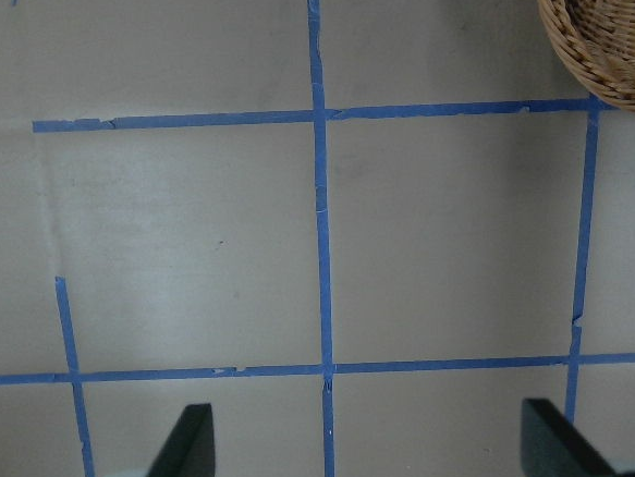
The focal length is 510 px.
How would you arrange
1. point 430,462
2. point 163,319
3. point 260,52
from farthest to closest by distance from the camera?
1. point 430,462
2. point 163,319
3. point 260,52

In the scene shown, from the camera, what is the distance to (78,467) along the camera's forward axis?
0.524 metres

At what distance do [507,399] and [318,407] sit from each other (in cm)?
18.5

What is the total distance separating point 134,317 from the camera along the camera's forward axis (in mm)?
482

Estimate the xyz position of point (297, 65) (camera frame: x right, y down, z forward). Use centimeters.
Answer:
(-1.6, -14.5, 42.5)

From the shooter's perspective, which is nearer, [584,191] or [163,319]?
[584,191]

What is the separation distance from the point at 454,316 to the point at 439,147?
15.9 cm

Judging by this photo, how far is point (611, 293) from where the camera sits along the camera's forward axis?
0.468 meters

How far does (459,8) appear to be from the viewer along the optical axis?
0.411m

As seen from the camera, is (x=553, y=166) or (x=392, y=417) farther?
(x=392, y=417)

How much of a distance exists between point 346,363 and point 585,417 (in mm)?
245

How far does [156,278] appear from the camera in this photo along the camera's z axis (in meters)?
0.472

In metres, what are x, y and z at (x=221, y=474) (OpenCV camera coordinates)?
(-0.098, 0.241, 0.522)

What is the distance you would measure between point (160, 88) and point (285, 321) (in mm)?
236

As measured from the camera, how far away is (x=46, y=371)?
498mm

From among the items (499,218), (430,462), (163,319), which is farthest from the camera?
(430,462)

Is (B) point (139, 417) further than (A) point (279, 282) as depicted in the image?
Yes

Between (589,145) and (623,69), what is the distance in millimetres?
69

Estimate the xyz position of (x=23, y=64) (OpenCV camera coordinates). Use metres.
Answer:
(-0.249, -0.147, 0.430)

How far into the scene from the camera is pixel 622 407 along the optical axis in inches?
19.54

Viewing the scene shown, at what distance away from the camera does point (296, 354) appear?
0.488 m

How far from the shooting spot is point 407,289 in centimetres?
47.0

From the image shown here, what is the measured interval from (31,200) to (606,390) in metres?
0.571
